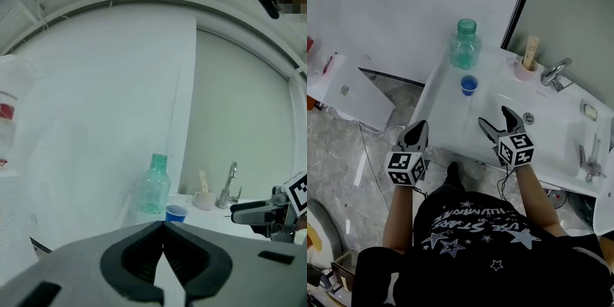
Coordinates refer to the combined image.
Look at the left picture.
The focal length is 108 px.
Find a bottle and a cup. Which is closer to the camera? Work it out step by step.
Bottle: pixel (155, 185), depth ≈ 42.4 cm
Cup: pixel (177, 214), depth ≈ 30.3 cm
Depths: 30.3 < 42.4
Closer to the camera: cup
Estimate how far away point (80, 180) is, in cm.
54.7
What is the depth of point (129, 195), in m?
0.52
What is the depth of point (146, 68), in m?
0.53
